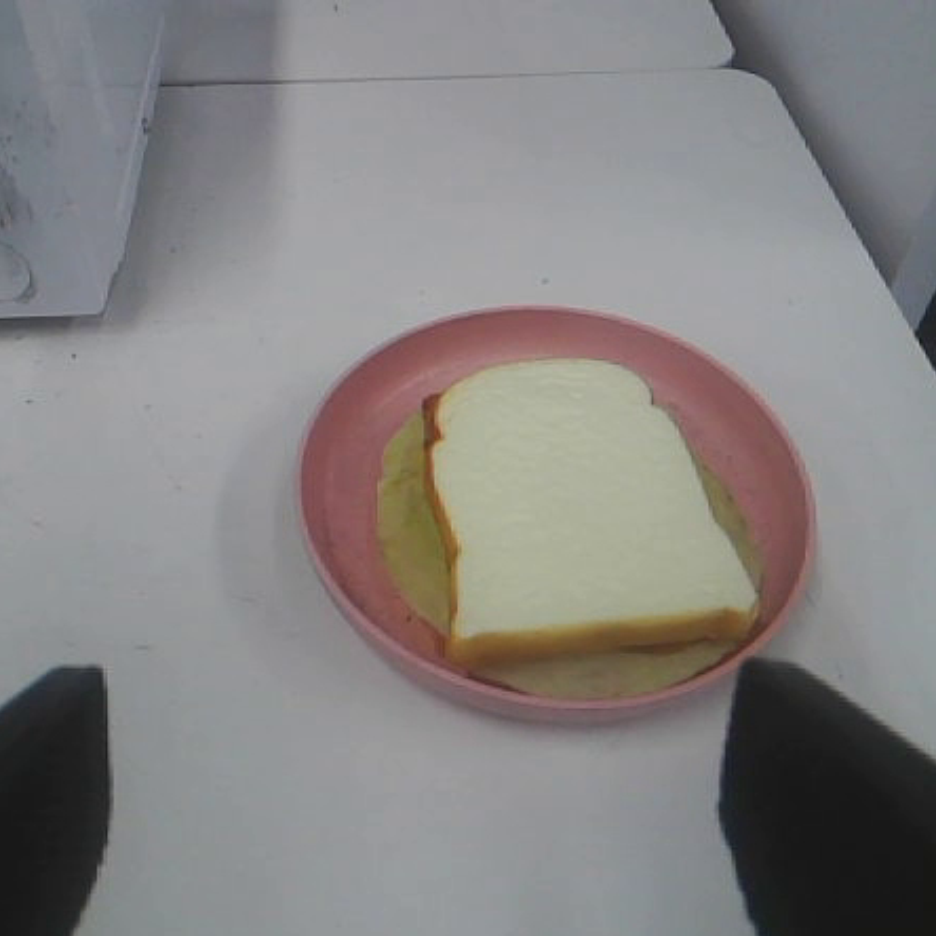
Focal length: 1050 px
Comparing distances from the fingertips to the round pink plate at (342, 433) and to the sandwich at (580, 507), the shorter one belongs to the sandwich.
